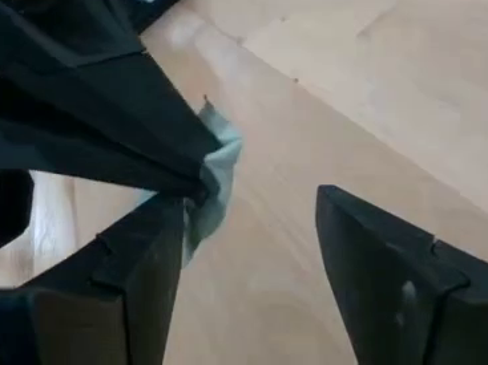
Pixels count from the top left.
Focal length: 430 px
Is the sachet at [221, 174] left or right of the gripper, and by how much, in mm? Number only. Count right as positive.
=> -7
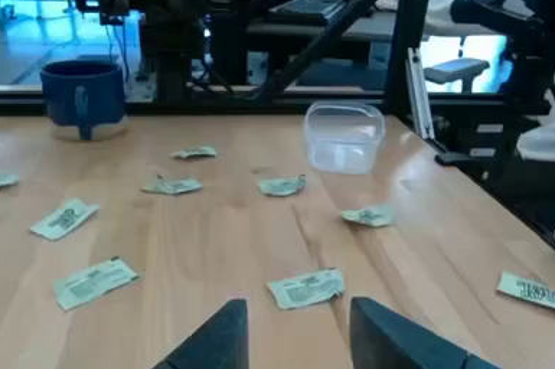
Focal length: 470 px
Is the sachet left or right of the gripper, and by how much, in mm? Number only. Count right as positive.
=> +28
